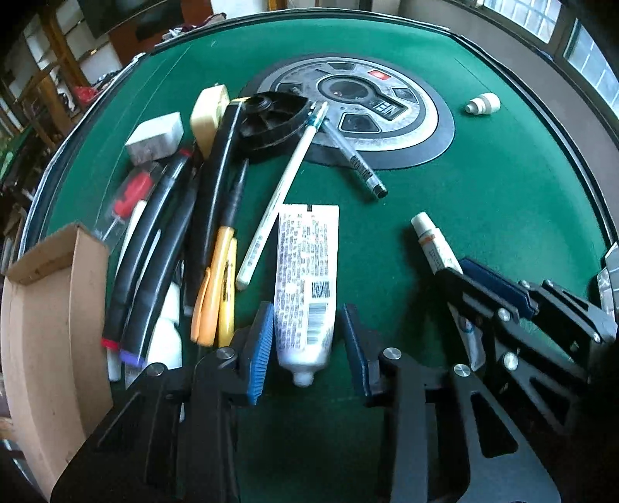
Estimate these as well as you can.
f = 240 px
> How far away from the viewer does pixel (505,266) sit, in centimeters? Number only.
13.2
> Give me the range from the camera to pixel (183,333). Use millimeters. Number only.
120
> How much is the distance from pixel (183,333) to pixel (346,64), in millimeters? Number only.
328
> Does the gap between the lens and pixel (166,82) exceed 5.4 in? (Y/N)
Y
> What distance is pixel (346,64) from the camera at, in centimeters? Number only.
22.8
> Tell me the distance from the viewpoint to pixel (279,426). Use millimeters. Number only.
106
